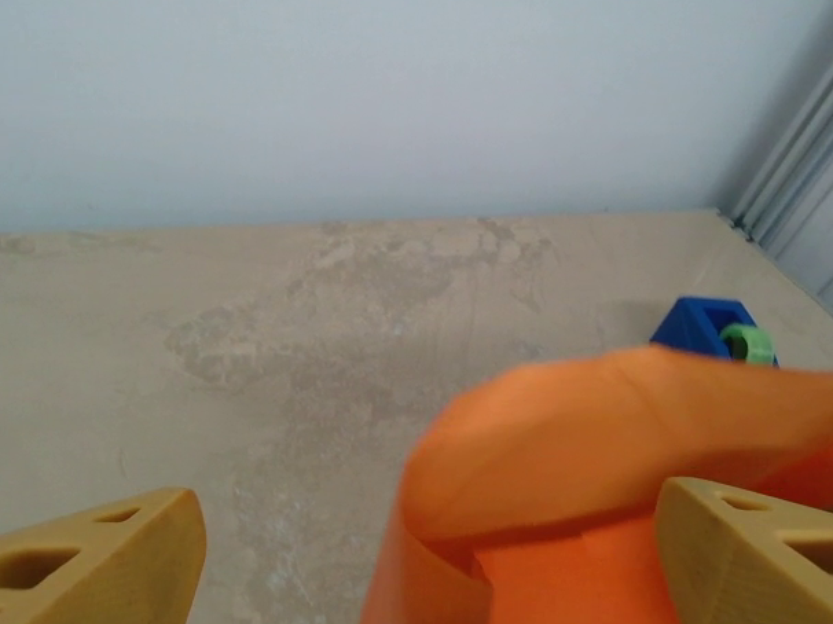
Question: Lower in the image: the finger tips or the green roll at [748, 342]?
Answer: the finger tips

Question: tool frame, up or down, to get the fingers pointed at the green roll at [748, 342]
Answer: down

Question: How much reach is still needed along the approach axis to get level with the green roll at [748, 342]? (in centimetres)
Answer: 27.6 centimetres

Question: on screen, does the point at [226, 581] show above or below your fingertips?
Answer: below

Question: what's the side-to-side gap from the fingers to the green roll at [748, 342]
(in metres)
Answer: right: 0.240 metres

